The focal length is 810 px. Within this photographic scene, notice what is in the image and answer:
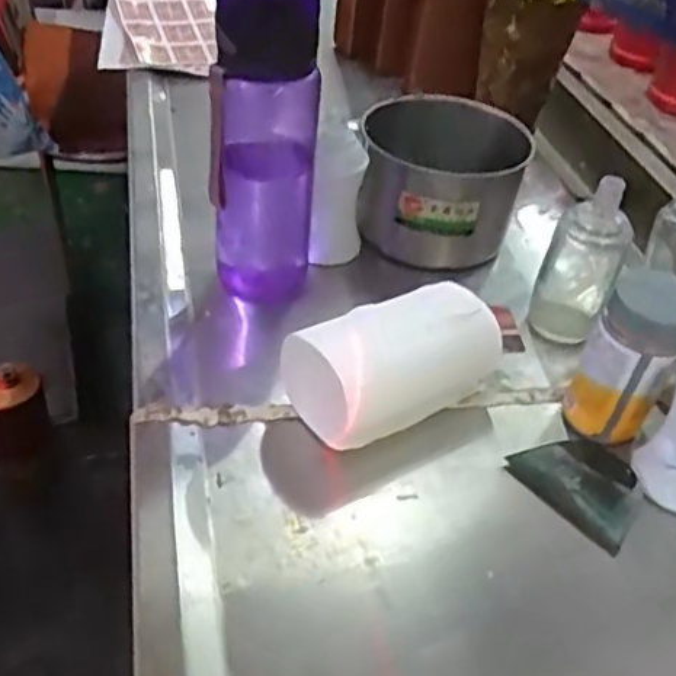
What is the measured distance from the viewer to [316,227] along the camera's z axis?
641mm

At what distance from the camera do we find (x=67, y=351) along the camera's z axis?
4.787 ft

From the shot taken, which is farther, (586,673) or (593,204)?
(593,204)

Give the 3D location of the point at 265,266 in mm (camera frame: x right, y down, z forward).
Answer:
(-57, -55, 630)

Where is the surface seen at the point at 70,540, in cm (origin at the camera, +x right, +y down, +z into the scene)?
(-38.0, 28.7, 112.9)

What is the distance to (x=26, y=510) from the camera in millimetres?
1156

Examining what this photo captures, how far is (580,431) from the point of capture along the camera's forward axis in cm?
54.0

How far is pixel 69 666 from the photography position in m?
0.970

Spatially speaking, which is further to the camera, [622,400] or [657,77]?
[657,77]

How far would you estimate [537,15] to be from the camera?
771mm

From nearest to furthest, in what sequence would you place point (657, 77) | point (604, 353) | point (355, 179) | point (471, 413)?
point (604, 353), point (471, 413), point (355, 179), point (657, 77)

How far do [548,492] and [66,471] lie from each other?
0.892 metres

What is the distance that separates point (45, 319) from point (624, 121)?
1.021 metres

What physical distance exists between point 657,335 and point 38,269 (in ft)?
3.832

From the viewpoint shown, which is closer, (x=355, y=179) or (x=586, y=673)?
(x=586, y=673)

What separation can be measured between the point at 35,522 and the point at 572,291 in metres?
0.850

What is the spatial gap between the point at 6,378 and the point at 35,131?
410mm

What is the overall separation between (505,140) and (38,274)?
3.227 feet

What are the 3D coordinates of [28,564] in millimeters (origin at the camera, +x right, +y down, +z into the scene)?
(-426, 312, 1091)

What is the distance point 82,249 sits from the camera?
189.1cm

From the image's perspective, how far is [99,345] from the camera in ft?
5.452

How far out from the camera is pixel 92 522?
114.9 cm

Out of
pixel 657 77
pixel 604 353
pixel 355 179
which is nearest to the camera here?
pixel 604 353
